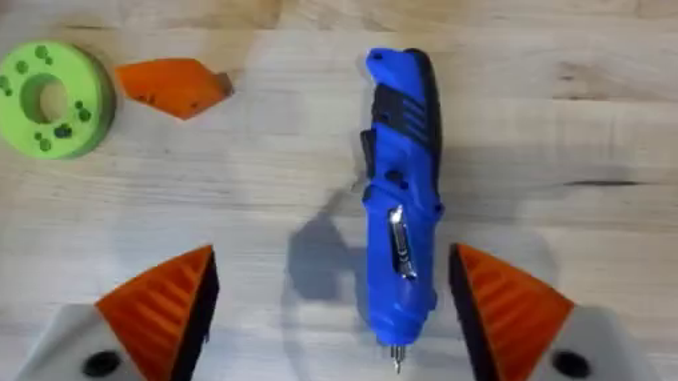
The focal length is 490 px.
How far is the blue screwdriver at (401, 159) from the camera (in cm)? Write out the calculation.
Physical size: about 20.0 cm
Endpoints: (398, 50), (407, 346)
Size in pixels = sqrt((407 - 398)^2 + (346 - 50)^2) = 296 px
Depth = focal length * physical size / size in pixels = 490 * 20.0 / 296 = 33.1 cm
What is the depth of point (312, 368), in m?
0.380
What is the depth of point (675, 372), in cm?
35.3
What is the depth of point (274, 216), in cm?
37.5
